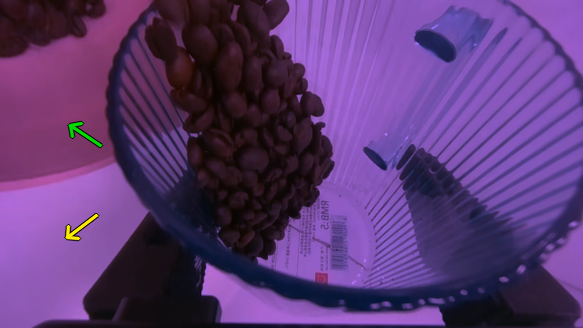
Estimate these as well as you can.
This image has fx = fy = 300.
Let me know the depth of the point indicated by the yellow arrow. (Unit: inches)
approx. 7.3in

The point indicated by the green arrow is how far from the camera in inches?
approx. 4.3in

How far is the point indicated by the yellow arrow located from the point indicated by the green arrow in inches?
approx. 4.5in

